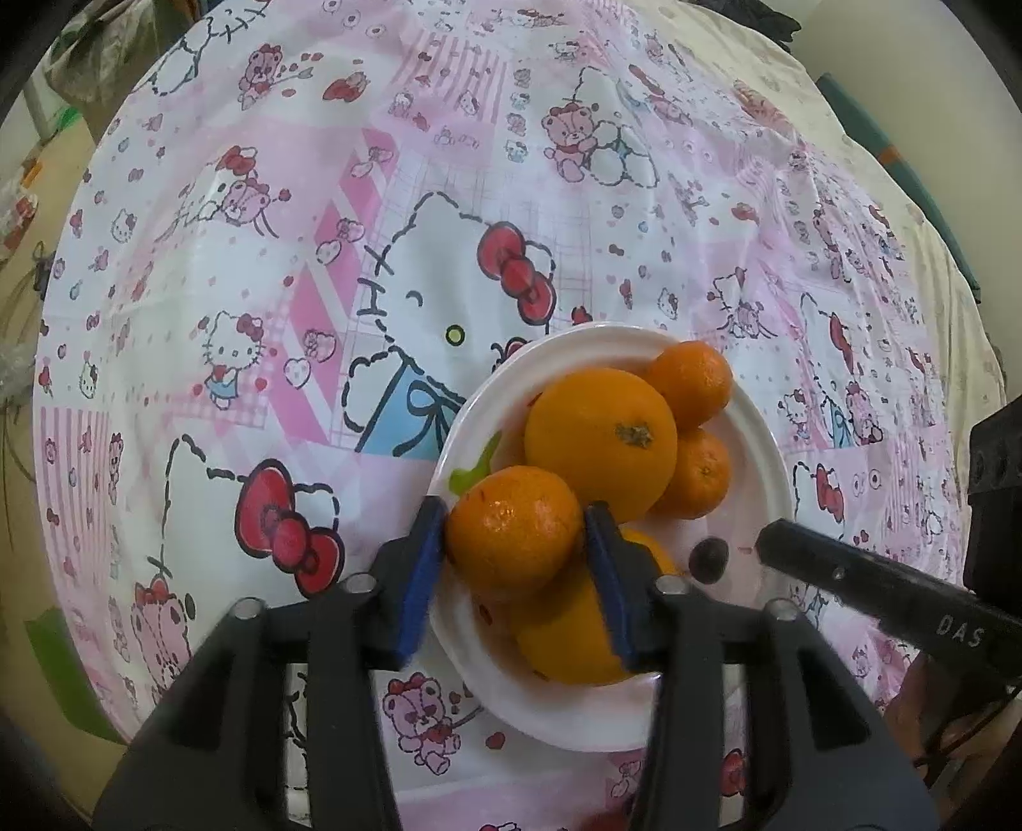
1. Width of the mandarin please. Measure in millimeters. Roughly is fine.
42 millimetres
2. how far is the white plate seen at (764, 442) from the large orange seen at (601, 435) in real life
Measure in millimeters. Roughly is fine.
128 millimetres
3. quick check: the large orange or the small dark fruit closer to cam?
The large orange
